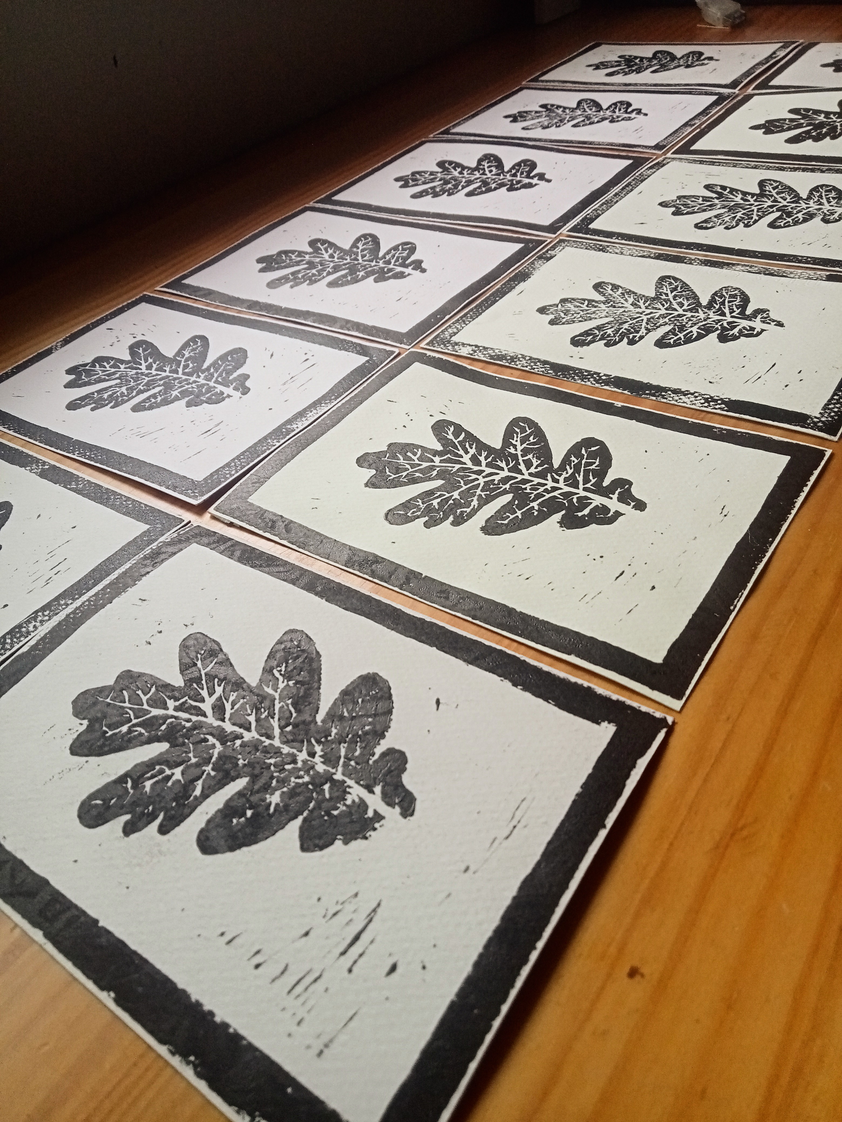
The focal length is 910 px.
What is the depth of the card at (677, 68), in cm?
84.1
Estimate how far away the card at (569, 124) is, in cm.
74.9
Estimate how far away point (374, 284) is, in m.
0.570
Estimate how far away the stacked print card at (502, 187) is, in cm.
66.1
